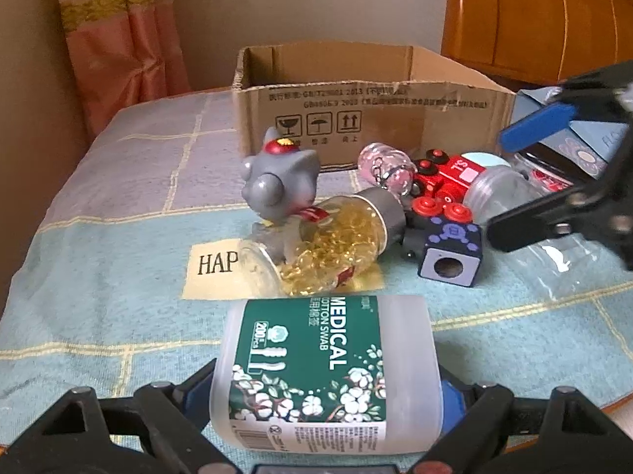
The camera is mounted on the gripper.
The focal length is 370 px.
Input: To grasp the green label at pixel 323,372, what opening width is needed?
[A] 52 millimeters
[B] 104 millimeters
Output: A
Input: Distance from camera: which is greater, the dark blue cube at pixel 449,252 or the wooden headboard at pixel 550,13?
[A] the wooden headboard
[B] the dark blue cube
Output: A
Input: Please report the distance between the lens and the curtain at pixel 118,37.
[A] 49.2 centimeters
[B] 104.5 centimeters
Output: A
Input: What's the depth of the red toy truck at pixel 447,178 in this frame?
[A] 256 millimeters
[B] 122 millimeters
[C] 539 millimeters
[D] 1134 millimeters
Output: A
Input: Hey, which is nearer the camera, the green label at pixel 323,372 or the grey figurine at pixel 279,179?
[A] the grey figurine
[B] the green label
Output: B
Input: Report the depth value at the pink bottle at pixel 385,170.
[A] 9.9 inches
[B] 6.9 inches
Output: A
